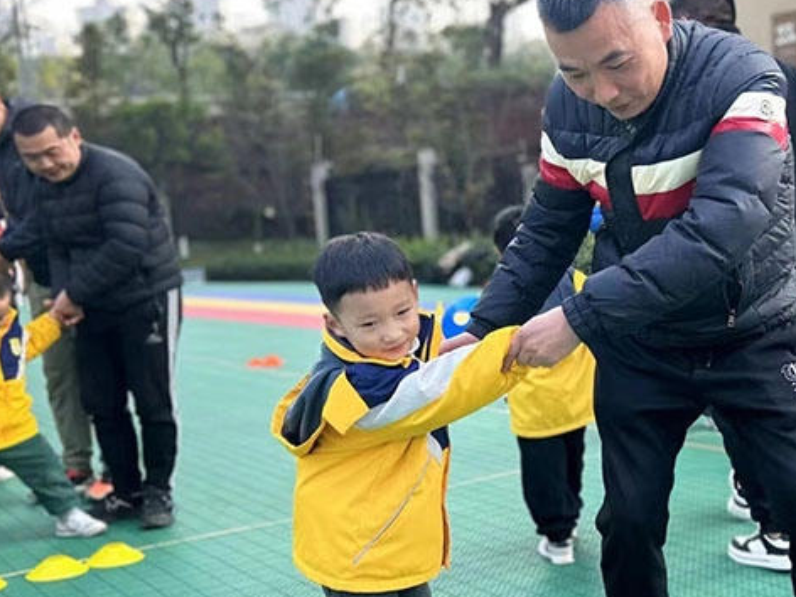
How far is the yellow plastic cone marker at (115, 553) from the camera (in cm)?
462.5
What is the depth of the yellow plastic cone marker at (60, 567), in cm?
449.6
